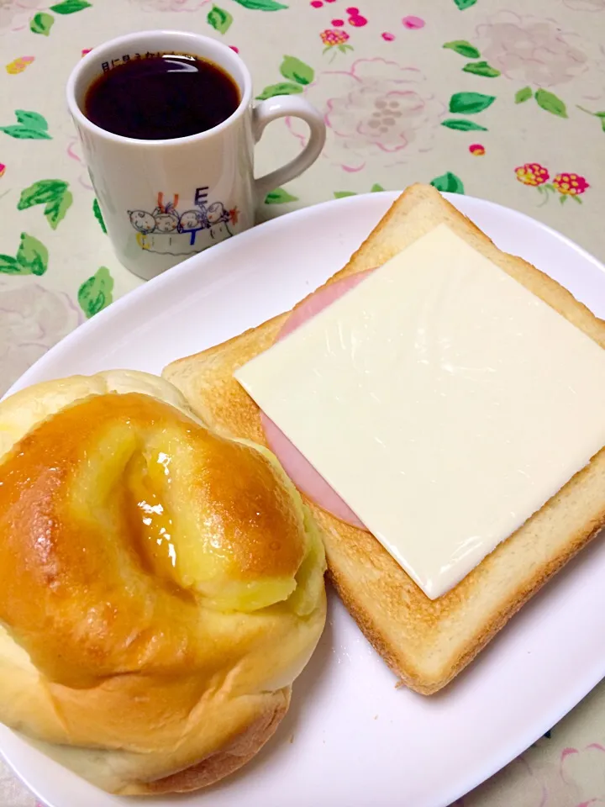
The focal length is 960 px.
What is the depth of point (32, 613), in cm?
28.2
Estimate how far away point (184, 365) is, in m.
0.387
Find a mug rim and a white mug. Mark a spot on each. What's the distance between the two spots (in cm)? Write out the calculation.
Mug rim: pixel (138, 40), depth ~ 37.0 cm
White mug: pixel (181, 170), depth ~ 35.7 cm
Difference across the image ~ 5.6 cm
Depth difference = 37.0 - 35.7 = 1.3 cm
Straight-line distance = sqrt(difference across the image**2 + depth difference**2) = sqrt(5.6**2 + 1.3**2) = 5.7 cm
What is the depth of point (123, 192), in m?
0.366
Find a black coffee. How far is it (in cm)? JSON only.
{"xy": [161, 97], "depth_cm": 37.2}
